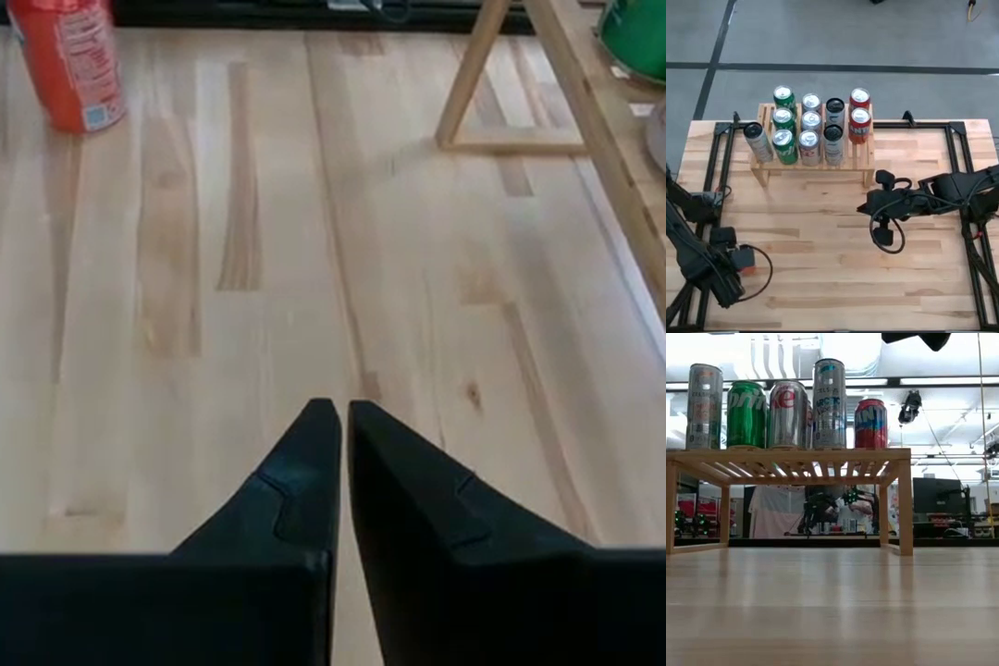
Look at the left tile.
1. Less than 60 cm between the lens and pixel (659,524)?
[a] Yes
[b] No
a
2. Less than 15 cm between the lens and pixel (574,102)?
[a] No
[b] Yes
a
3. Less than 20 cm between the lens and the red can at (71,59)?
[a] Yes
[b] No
b
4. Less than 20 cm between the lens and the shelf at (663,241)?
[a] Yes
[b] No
b
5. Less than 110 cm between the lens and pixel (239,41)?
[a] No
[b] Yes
b
